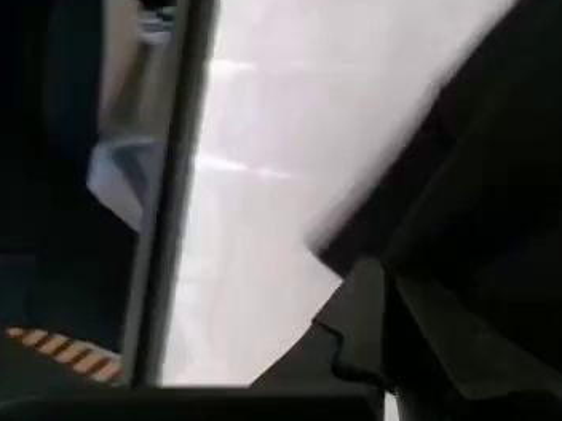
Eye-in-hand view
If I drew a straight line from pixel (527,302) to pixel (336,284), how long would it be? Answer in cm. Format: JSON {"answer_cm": 5.4}
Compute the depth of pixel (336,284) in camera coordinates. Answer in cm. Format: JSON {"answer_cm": 15.7}
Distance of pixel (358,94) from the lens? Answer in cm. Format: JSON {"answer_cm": 15.4}
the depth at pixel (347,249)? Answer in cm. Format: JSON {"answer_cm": 15.5}
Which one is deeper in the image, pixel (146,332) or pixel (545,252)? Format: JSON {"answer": "pixel (146,332)"}
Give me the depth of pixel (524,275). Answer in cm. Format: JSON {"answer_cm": 13.2}
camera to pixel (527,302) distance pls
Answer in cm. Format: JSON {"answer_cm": 13.2}
